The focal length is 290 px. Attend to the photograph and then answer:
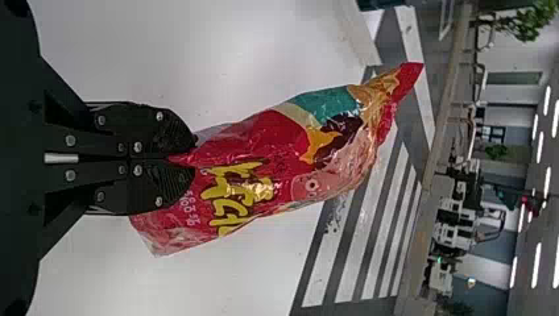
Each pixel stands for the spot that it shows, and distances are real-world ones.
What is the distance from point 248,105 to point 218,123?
0.199 feet

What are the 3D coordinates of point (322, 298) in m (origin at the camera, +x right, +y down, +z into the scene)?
(0.353, 1.306, 2.625)

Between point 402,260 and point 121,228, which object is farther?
point 402,260

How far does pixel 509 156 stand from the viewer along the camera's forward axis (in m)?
12.512

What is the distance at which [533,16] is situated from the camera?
6215mm

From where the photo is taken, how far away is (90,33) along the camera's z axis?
243mm

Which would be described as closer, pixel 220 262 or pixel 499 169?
pixel 220 262

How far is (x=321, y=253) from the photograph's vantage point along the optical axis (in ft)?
8.089

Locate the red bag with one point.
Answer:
[263,171]

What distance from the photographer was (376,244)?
379.4 cm

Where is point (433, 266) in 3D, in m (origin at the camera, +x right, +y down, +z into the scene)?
(4.075, 3.012, 7.773)

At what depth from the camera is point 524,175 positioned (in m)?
12.050

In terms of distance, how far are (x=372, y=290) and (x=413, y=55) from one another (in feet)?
10.889

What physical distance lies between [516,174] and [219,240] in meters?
15.522

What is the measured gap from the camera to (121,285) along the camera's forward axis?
29.0 centimetres

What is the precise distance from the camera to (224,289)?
0.414 meters

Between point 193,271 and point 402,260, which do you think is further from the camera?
point 402,260

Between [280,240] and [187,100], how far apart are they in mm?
304
